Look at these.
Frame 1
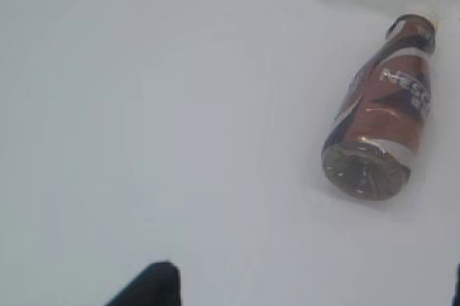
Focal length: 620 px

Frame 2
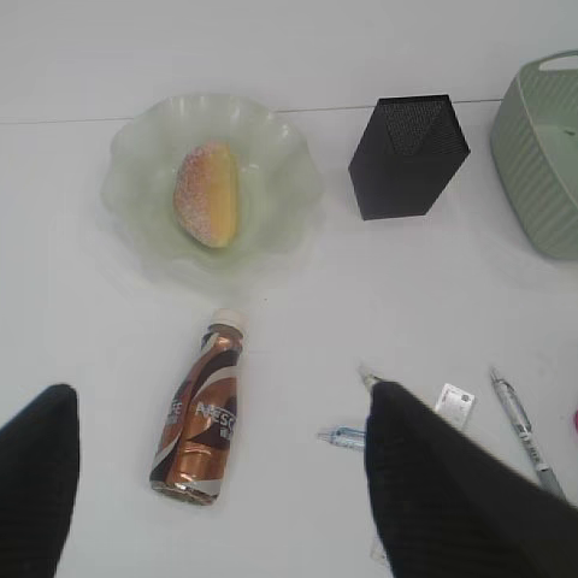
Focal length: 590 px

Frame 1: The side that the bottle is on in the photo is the right.
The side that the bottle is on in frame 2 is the left.
